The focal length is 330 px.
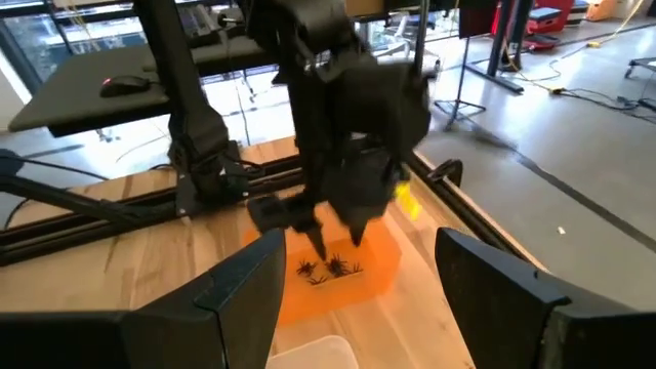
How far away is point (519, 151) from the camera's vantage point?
218.9cm

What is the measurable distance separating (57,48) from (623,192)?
168.25 inches

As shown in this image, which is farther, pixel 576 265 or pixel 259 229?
pixel 576 265

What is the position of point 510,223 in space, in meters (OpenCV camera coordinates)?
(0.890, 0.199, 1.676)

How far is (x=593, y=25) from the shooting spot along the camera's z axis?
413.9 cm

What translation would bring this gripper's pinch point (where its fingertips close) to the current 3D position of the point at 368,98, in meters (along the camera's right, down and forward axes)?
(0.017, -0.087, 0.158)

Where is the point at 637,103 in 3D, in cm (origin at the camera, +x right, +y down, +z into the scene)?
(234.7, -63.4, 256.4)

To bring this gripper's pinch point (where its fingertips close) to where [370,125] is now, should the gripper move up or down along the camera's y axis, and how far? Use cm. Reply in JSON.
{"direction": "up", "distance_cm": 6.7}

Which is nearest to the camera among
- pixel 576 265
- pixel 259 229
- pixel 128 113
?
pixel 259 229

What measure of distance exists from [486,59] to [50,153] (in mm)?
3953

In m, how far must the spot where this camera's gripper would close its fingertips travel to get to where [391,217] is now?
0.444

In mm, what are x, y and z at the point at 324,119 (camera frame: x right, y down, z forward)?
(-9, -59, 304)

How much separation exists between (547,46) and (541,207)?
2811 mm

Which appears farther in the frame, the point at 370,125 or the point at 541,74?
the point at 541,74

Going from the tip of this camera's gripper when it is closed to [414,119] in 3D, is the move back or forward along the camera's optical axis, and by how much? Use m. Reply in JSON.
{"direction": "forward", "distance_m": 0.168}

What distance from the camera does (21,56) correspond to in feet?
9.044

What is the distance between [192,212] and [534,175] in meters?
2.012

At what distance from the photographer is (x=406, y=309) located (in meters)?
0.415

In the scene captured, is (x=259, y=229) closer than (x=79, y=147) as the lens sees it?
Yes

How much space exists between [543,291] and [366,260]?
0.420m

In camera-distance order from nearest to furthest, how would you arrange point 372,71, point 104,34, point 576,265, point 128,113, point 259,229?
point 372,71 < point 259,229 < point 128,113 < point 576,265 < point 104,34

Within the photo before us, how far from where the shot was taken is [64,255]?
526 mm

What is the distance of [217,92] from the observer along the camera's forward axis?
3.137 metres

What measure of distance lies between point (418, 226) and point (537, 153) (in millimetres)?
2030

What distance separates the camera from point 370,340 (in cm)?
38.6

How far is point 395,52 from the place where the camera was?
350.8cm

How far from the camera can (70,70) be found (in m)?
1.067
